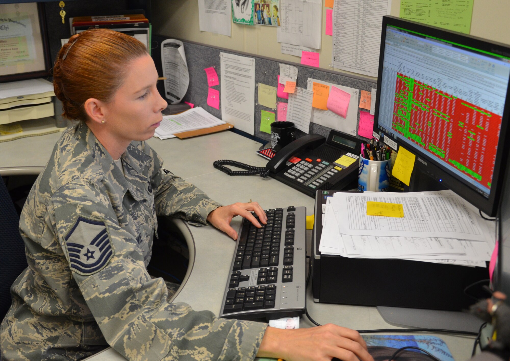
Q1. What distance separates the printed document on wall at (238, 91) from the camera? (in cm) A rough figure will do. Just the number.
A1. 227

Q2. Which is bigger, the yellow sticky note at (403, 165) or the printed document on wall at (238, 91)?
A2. printed document on wall

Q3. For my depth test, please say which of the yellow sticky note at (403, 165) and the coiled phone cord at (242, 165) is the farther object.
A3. coiled phone cord

